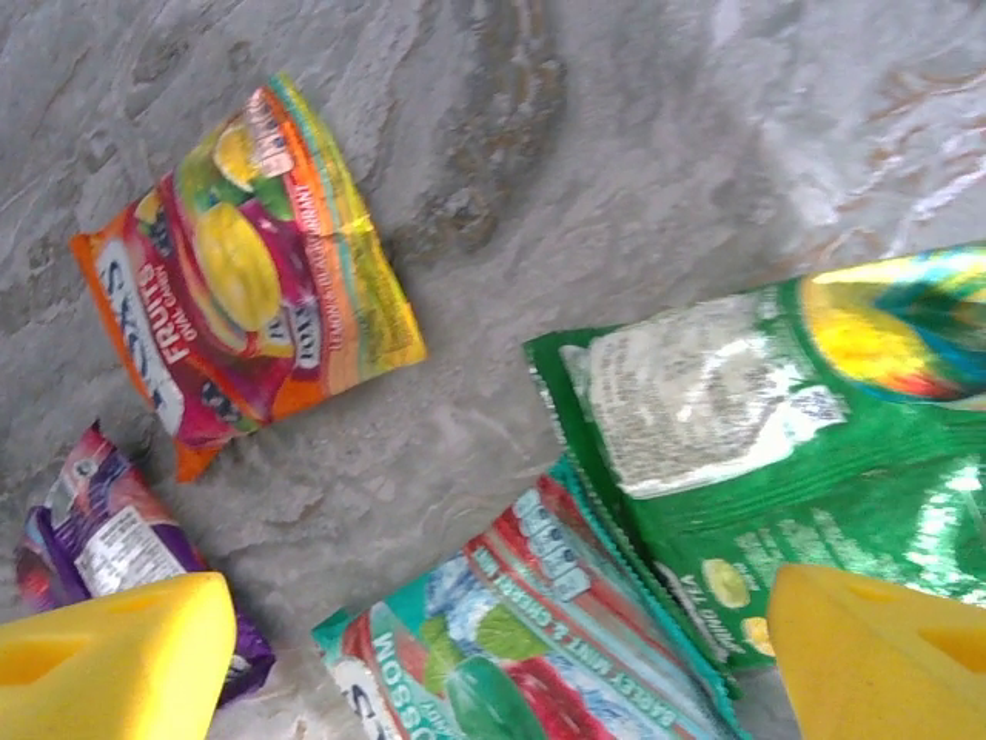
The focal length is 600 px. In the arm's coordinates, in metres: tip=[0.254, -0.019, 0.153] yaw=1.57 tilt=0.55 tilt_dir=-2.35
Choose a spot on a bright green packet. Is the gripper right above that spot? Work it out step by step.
Bright green packet: at (740, 447)
Spot straight below the gripper: (634, 458)
Offset right in the picture ≈ 0.032 m
Offset up in the picture ≈ 0.007 m
Picture right, in the arm's axes = (cos(yaw), sin(yaw)) = (cos(1.57), sin(1.57)) = (0.001, 1.000)
Picture up, in the arm's axes = (-sin(yaw), cos(yaw)) = (-1.000, 0.001)
Move = offset right * picture right + offset up * picture up = 0.032 * (0.001, 1.000) + 0.007 * (-1.000, 0.001) = (-0.007, 0.032) m
Goal = tip + move = (0.254, -0.019) + (-0.007, 0.032) = (0.247, 0.013) m
Length of the move = sqrt((-0.007)^2 + 0.032^2) = 0.033 m
Lined up (within 0.02 m)? 0.033 >= 0.02, so no
